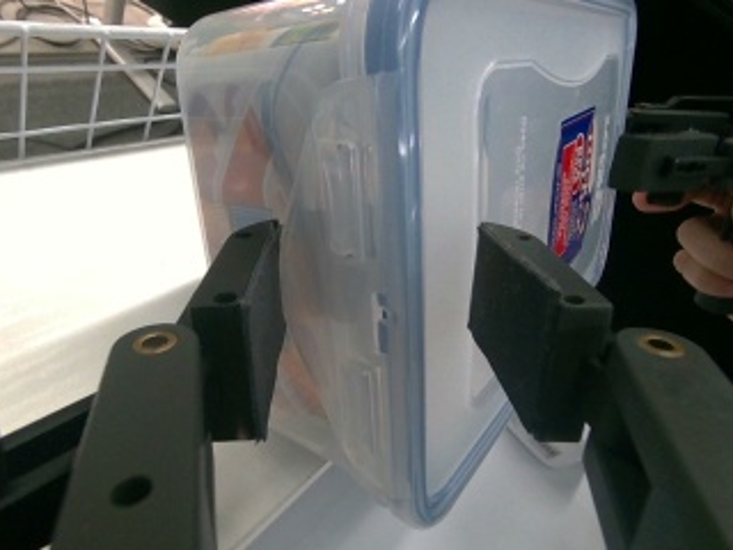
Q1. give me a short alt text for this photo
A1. black gripper jaws around a clear plastic box with a blue-edged lid.

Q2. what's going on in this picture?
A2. a clear plastic food container with a clip-on lid sits on its side between two black gripper jaws, on a white shelf with a wire rack behind it.

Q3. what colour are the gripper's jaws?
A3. they're black.

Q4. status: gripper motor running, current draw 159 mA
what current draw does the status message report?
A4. 159 mA

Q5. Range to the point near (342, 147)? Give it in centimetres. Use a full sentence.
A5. The point near (342, 147) sits 10.4 cm from the camera.

